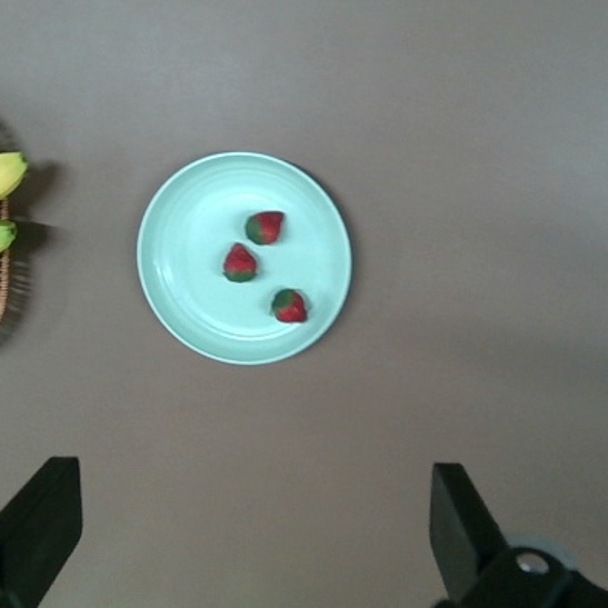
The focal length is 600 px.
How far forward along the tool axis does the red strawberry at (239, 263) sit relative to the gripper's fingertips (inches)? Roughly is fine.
~15 in

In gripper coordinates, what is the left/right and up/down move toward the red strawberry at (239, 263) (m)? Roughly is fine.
0.04 m to the left, 0.04 m up

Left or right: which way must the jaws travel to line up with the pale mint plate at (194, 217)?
Left

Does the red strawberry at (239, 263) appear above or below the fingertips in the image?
Above

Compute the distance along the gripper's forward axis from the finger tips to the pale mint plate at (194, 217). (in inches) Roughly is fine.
~16 in

